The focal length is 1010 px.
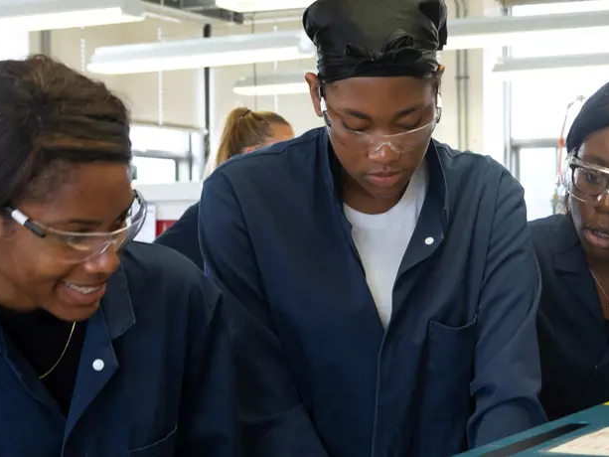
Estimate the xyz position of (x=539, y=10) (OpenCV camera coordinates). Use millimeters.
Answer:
(1803, -1672, 7868)

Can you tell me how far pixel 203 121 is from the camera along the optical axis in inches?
361

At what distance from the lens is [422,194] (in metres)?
1.48

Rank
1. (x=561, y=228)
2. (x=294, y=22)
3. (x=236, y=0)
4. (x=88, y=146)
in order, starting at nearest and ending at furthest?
(x=88, y=146)
(x=561, y=228)
(x=236, y=0)
(x=294, y=22)

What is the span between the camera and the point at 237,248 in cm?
145

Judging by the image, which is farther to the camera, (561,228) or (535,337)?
(561,228)

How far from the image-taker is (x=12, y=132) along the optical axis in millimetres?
1140

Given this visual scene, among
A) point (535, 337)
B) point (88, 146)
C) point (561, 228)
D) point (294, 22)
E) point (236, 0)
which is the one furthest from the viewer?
point (294, 22)

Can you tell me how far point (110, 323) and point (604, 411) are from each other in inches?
23.8

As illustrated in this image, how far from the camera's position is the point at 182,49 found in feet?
17.7

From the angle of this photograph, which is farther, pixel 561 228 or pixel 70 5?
pixel 70 5

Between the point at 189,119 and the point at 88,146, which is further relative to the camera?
the point at 189,119

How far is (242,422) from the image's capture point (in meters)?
1.41

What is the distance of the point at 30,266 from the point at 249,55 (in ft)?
13.9

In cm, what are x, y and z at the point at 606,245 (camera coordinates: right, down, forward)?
(47, 3, 162)

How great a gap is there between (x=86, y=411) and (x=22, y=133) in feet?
1.14

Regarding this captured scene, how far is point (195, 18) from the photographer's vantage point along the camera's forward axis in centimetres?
817

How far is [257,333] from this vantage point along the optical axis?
1.42 m

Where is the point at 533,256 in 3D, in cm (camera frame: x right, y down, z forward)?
(32, 4, 144)

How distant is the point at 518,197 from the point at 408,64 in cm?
28

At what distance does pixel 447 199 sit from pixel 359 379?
282 millimetres

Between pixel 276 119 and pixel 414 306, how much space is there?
1.60m

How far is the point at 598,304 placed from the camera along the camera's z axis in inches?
64.0
